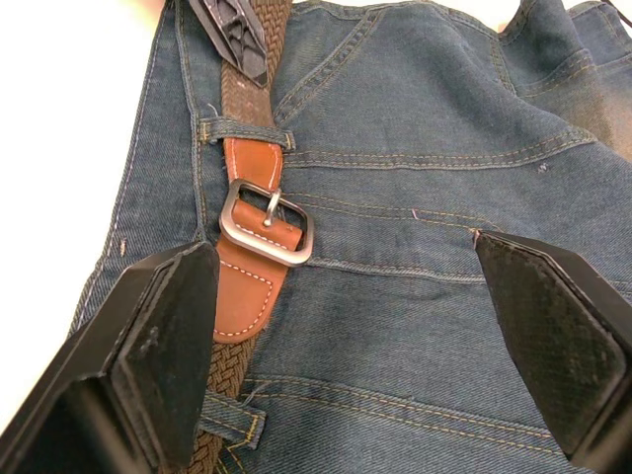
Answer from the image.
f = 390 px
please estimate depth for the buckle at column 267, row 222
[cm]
The depth is 16.4 cm.
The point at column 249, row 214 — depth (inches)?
It's 6.4 in away.
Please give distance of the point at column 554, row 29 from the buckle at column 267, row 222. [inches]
Around 10.1 in, point to point.
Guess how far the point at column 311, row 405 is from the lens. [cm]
I'd estimate 15.3 cm.
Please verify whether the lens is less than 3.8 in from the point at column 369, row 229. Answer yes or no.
No
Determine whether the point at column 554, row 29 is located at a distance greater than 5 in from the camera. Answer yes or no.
Yes
